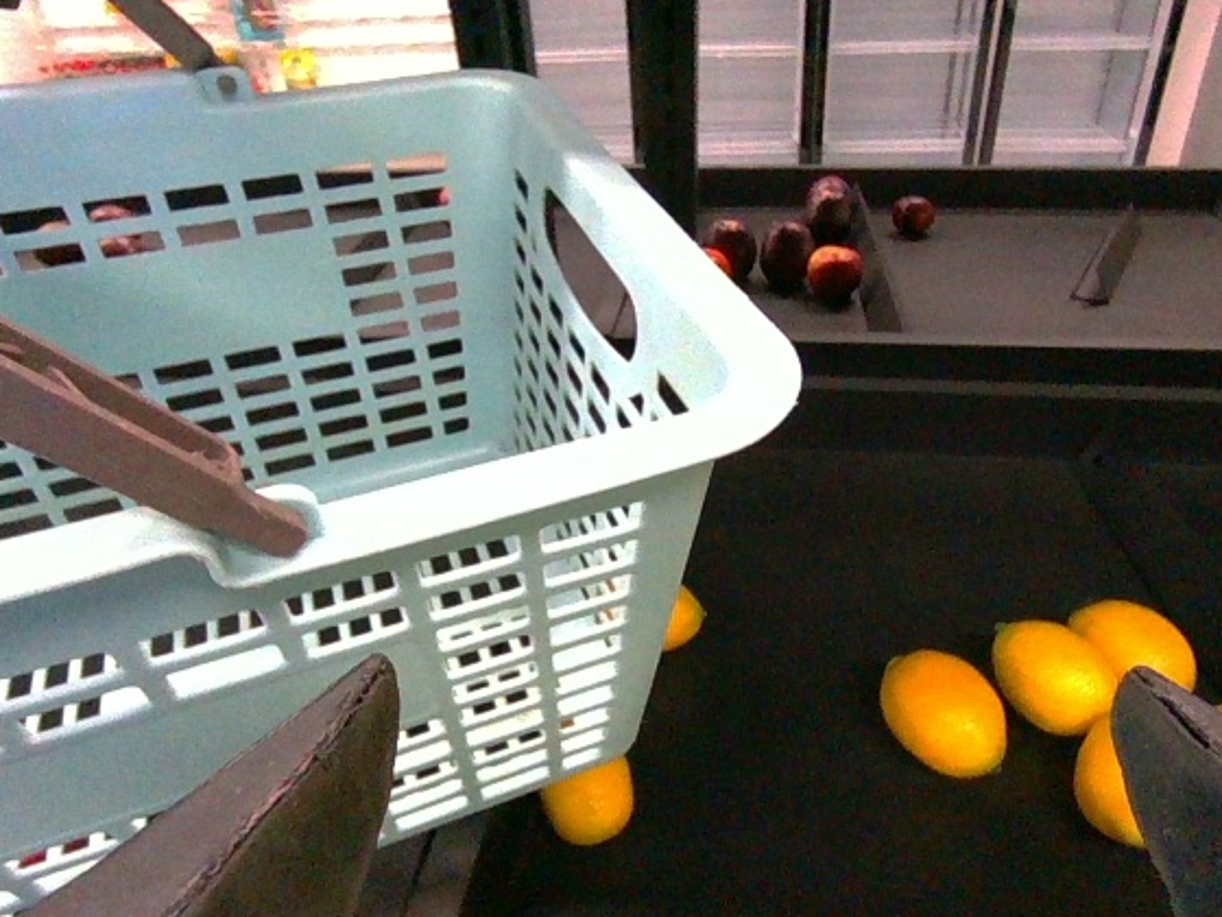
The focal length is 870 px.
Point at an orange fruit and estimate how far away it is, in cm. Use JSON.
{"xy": [941, 710], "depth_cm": 53.3}
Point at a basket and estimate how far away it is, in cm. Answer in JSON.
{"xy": [540, 586], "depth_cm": 22.6}
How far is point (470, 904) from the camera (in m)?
0.419
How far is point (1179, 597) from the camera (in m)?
0.665
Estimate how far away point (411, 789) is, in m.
0.289
